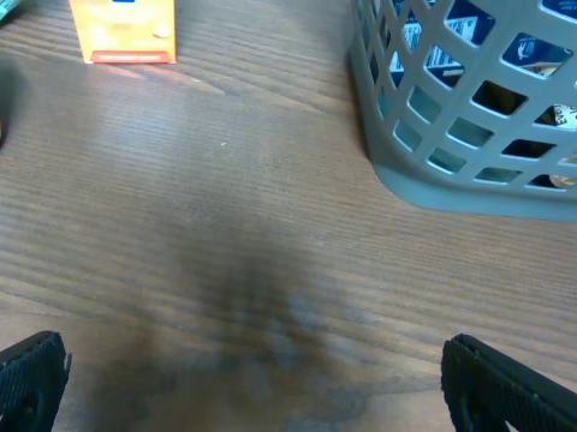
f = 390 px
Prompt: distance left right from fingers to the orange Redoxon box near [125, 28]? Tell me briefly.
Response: Looks like 8.9 centimetres to the left.

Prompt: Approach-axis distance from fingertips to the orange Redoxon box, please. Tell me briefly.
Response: The orange Redoxon box: 23.0 centimetres.

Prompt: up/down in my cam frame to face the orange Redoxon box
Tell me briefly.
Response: Up, as the camera sees it.

